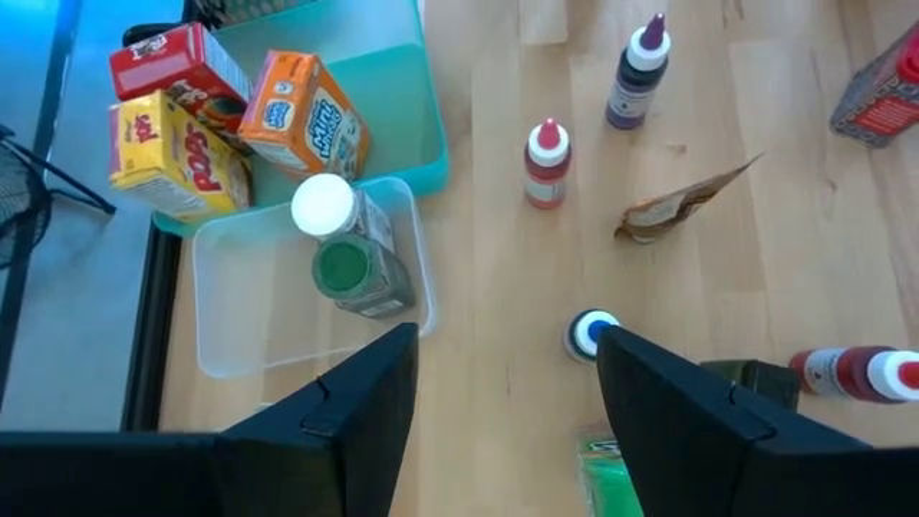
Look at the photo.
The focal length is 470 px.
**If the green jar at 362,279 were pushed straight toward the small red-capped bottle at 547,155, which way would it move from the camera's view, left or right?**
right

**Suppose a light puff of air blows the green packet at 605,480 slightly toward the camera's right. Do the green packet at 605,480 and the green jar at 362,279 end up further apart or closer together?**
further apart

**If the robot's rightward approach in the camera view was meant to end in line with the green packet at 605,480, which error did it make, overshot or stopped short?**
stopped short

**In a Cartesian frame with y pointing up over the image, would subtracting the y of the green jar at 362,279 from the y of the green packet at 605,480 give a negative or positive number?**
negative

